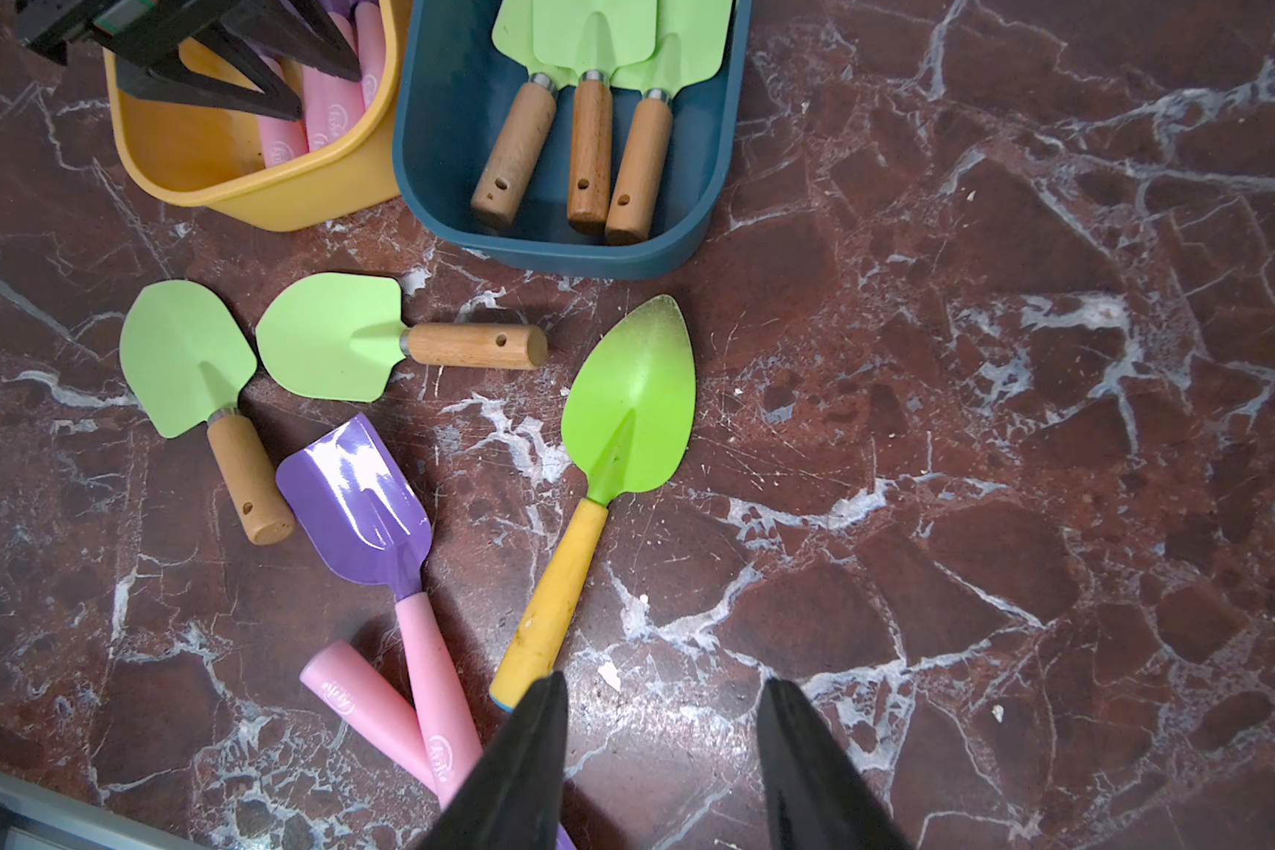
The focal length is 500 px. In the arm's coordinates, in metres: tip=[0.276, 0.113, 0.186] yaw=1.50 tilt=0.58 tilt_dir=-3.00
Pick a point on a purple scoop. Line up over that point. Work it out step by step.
Purple scoop: pixel (360, 491)
Where the gripper would land: (708, 551)
Gap right in the picture ≈ -0.199 m
Gap up in the picture ≈ 0.029 m
Picture right, in the arm's axes = (cos(yaw), sin(yaw)) = (cos(1.50), sin(1.50)) = (0.071, 0.997)
Picture up, in the arm's axes = (-sin(yaw), cos(yaw)) = (-0.997, 0.071)
Move = gap right × picture right + gap up × picture up = -0.199 × (0.071, 0.997) + 0.029 × (-0.997, 0.071) = (-0.043, -0.196) m
New position = tip + move = (0.276, 0.113) + (-0.043, -0.196) = (0.233, -0.083) m
Length of the move = √((-0.043)² + (-0.196)²) = 0.201 m
Already lined up (within 0.02 m)? 0.201 ≥ 0.02, so no
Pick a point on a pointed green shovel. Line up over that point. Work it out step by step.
Pointed green shovel: pixel (630, 398)
Where the gripper would land: (708, 551)
Gap right in the picture ≈ -0.044 m
Gap up in the picture ≈ 0.079 m
Picture right, in the arm's axes = (cos(yaw), sin(yaw)) = (cos(1.50), sin(1.50)) = (0.071, 0.997)
Picture up, in the arm's axes = (-sin(yaw), cos(yaw)) = (-0.997, 0.071)
Move = gap right × picture right + gap up × picture up = -0.044 × (0.071, 0.997) + 0.079 × (-0.997, 0.071) = (-0.082, -0.038) m
New position = tip + move = (0.276, 0.113) + (-0.082, -0.038) = (0.194, 0.075) m
Length of the move = √((-0.082)² + (-0.038)²) = 0.090 m
Already lined up (within 0.02 m)? 0.090 ≥ 0.02, so no
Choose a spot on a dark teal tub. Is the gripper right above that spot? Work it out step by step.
Dark teal tub: pixel (551, 258)
Where the gripper would land: (708, 551)
Gap right in the picture ≈ -0.072 m
Gap up in the picture ≈ 0.135 m
Picture right, in the arm's axes = (cos(yaw), sin(yaw)) = (cos(1.50), sin(1.50)) = (0.071, 0.997)
Picture up, in the arm's axes = (-sin(yaw), cos(yaw)) = (-0.997, 0.071)
Move = gap right × picture right + gap up × picture up = -0.072 × (0.071, 0.997) + 0.135 × (-0.997, 0.071) = (-0.140, -0.062) m
New position = tip + move = (0.276, 0.113) + (-0.140, -0.062) = (0.136, 0.051) m
Length of the move = √((-0.140)² + (-0.062)²) = 0.153 m
Lined up (within 0.02 m)? 0.153 ≥ 0.02, so no
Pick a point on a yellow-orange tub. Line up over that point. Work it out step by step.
Yellow-orange tub: pixel (275, 192)
Where the gripper would land: (708, 551)
Gap right in the picture ≈ -0.227 m
Gap up in the picture ≈ 0.177 m
Picture right, in the arm's axes = (cos(yaw), sin(yaw)) = (cos(1.50), sin(1.50)) = (0.071, 0.997)
Picture up, in the arm's axes = (-sin(yaw), cos(yaw)) = (-0.997, 0.071)
Move = gap right × picture right + gap up × picture up = -0.227 × (0.071, 0.997) + 0.177 × (-0.997, 0.071) = (-0.193, -0.214) m
New position = tip + move = (0.276, 0.113) + (-0.193, -0.214) = (0.083, -0.101) m
Length of the move = √((-0.193)² + (-0.214)²) = 0.288 m
Already lined up (within 0.02 m)? 0.288 ≥ 0.02, so no
